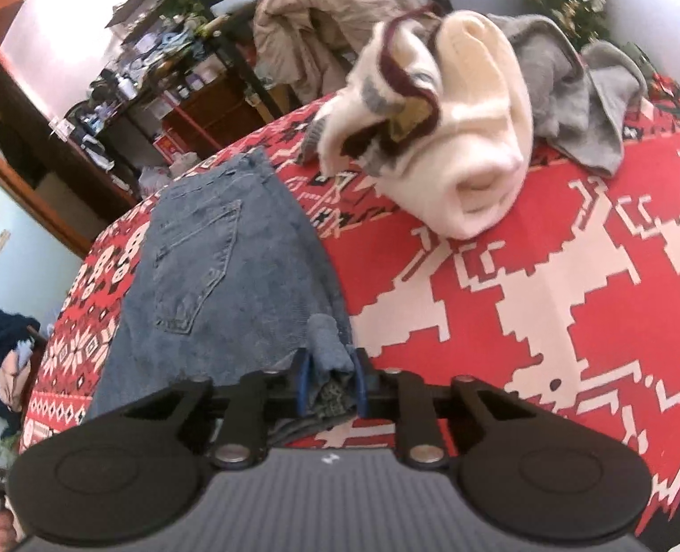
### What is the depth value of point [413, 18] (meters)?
About 0.151 meters.

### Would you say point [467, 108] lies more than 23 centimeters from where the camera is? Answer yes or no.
No.

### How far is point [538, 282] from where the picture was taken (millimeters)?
About 151 millimeters.

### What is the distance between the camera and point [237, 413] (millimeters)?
About 68 millimeters.

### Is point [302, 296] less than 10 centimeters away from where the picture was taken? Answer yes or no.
No.

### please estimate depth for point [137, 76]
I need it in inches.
About 54.6 inches.

